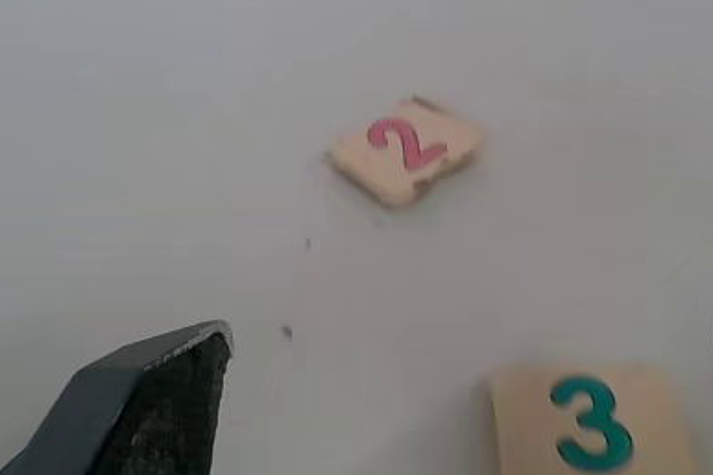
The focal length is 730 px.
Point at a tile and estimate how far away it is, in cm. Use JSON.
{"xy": [580, 433], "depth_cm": 13.6}
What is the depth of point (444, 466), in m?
0.135
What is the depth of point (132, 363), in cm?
7.6
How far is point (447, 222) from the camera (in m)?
0.178
